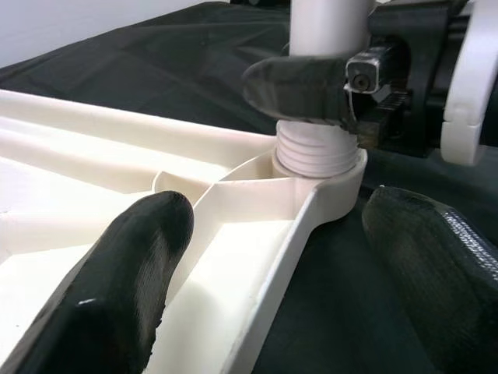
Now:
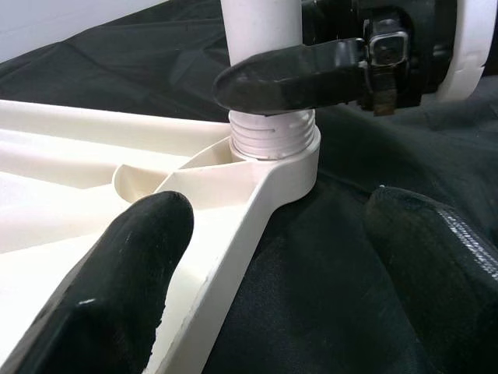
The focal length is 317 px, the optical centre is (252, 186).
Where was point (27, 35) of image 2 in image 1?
[60, 32]
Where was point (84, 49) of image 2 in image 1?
[113, 48]
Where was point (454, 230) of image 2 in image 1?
on the gripper
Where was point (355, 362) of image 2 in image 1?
out of view
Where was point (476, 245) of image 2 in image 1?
on the gripper
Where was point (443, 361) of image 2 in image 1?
on the gripper
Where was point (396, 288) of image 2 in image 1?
on the gripper
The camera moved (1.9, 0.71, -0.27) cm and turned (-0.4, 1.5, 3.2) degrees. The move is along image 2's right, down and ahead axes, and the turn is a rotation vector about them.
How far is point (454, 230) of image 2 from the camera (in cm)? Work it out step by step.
In image 1: it moves with the camera, so can't triangulate
Depth ≈ 6.6 cm
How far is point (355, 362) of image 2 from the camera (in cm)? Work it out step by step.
In image 1: out of view, so can't triangulate
Depth ≈ 13.2 cm
